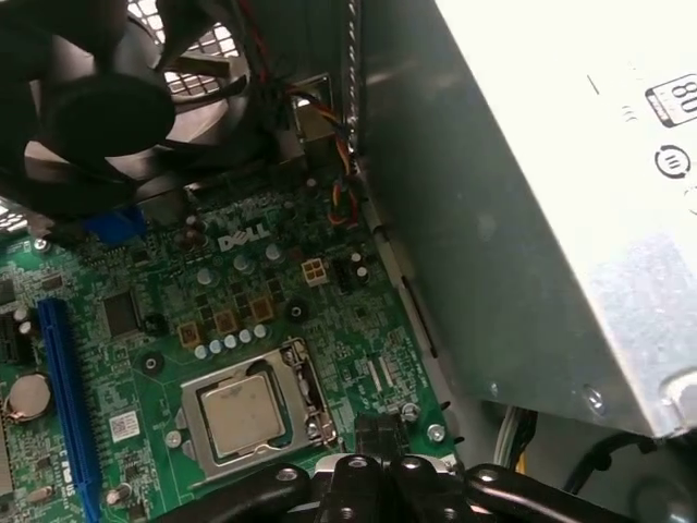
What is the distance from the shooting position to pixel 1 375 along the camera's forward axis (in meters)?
0.208

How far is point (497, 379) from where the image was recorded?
5.29 inches

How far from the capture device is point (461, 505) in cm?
8.8

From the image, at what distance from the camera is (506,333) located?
0.112 meters

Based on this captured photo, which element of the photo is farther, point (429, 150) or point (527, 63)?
point (429, 150)

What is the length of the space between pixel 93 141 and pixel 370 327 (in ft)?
0.453

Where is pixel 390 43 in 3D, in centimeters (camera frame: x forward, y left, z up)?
(12.2, -1.2, 6.4)

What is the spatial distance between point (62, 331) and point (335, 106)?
172 mm

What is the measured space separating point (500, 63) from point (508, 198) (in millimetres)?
26

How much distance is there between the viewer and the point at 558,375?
91mm

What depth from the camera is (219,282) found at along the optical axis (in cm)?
21.7

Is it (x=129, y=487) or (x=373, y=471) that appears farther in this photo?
(x=129, y=487)

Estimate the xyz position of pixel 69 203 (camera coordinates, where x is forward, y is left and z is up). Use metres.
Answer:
(0.161, 0.105, 0.024)

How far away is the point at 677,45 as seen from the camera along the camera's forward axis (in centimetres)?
8.2

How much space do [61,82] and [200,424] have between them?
0.491ft

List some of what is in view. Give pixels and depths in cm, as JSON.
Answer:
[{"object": "small round capacitors", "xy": [240, 263], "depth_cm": 21.2}, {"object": "cpu", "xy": [239, 414], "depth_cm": 19.6}, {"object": "power supply", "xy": [543, 207], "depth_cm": 7.5}, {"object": "black fan", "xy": [98, 98], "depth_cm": 12.0}]

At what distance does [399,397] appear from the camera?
0.204 meters

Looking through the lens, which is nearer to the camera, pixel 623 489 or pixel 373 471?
pixel 373 471
